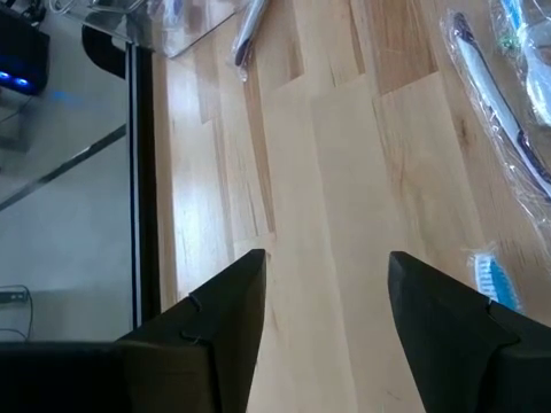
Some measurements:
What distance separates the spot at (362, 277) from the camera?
23.0 centimeters

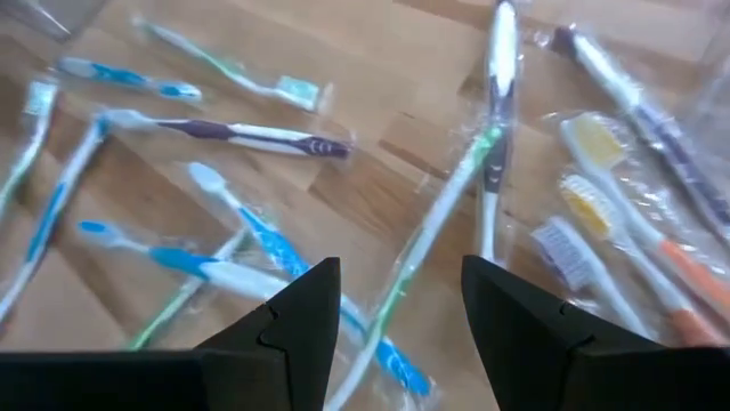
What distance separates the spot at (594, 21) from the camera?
19.4 centimeters

